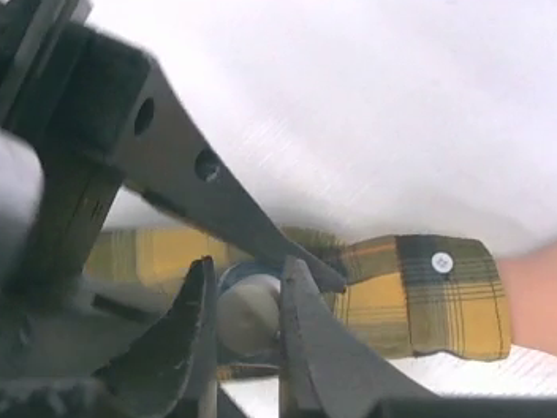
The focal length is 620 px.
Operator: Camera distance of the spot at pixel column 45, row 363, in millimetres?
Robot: Its depth is about 110 millimetres.
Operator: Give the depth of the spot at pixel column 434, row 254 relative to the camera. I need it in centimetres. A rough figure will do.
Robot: Close to 36 centimetres.
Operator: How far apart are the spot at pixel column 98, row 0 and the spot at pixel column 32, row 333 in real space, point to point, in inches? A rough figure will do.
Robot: Estimated: 18 inches.
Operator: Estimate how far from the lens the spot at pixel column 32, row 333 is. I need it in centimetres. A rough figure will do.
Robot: That's 10 centimetres.
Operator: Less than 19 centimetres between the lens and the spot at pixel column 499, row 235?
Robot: no
